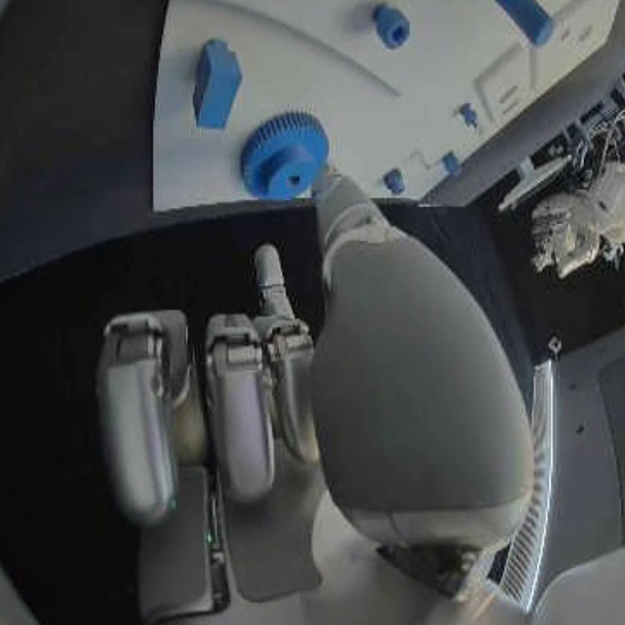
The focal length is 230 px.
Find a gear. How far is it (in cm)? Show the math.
Position in the image: (286, 157)
Edge pixels: (284, 114), (284, 198)
Apparent span = 198 - 114 = 84 px
True span ≈ 4.6 cm
Distance from the camera = focal length * true span / apparent span = 230 * 4.6 / 84 = 12.6 cm
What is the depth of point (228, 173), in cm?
13.7
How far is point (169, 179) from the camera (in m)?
0.112
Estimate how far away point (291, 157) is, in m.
0.130
